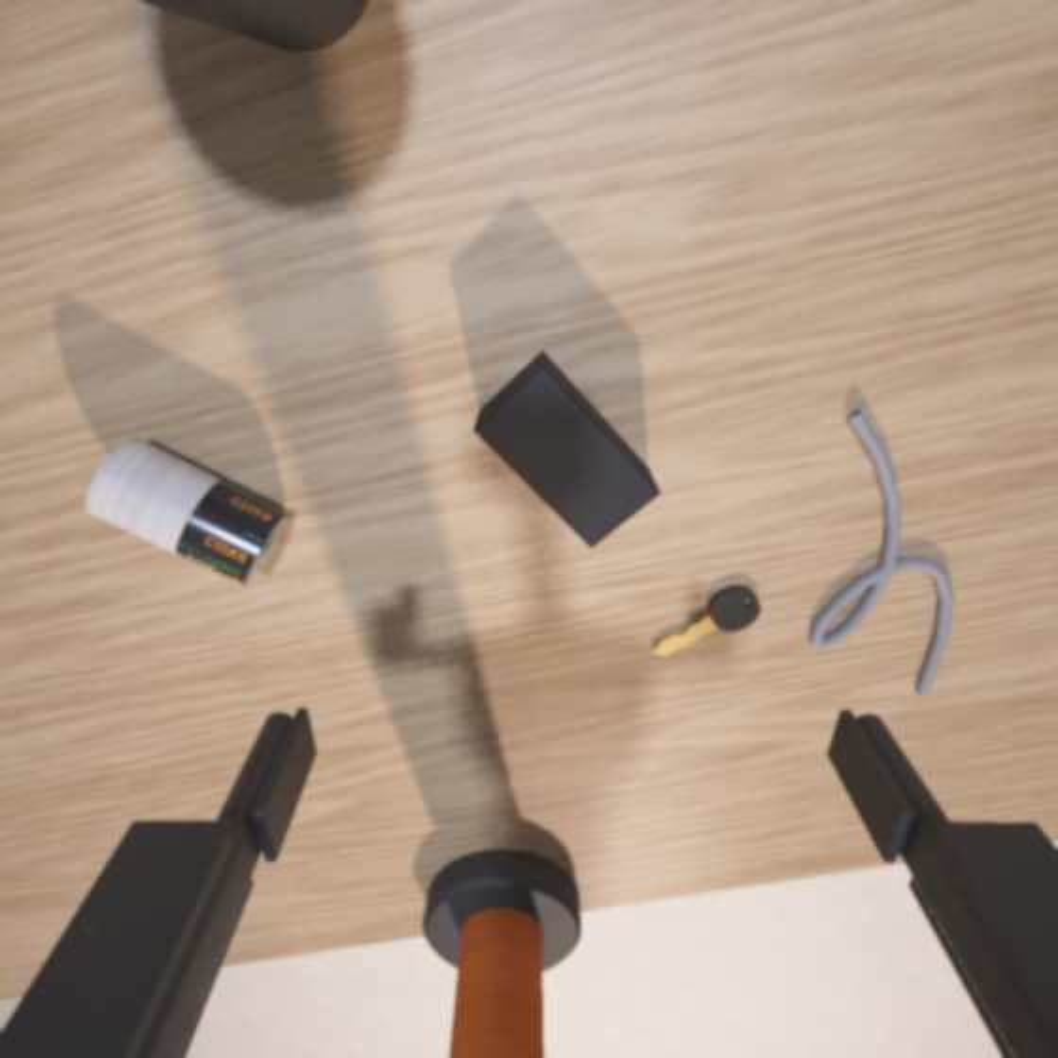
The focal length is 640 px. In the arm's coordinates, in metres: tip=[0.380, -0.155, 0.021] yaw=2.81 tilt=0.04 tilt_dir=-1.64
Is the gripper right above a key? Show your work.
Key: at (716, 616)
Where the gripper would land: (556, 510)
Error right in the picture ~ 0.073 m
Error up in the picture ~ -0.063 m
Picture right, in the arm's axes = (cos(yaw), sin(yaw)) = (cos(2.81), sin(2.81)) = (-0.946, 0.326)
Picture up, in the arm's axes = (-sin(yaw), cos(yaw)) = (-0.326, -0.946)
Move = error right * picture right + error up * picture up = 0.073 * (-0.946, 0.326) + (-0.063) * (-0.326, -0.946) = (-0.049, 0.083) m
New position = tip + move = (0.380, -0.155) + (-0.049, 0.083) = (0.331, -0.072) m
Length of the move = sqrt((-0.049)**2 + 0.083**2) = 0.096 m
Lined up (within 0.02 m)? 0.096 >= 0.02, so no
